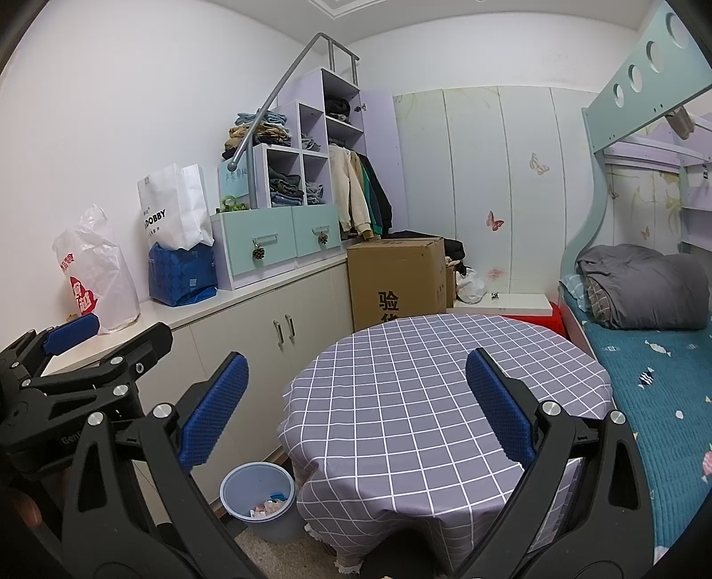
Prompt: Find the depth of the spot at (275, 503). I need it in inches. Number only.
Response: 27.7

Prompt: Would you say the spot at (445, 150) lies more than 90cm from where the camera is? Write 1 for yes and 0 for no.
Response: 1

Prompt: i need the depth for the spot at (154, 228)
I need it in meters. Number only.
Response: 0.783

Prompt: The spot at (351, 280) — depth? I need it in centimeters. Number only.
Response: 143.0

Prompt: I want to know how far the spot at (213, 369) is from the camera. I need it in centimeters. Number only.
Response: 76.3

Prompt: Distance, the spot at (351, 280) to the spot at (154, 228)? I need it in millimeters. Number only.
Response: 978

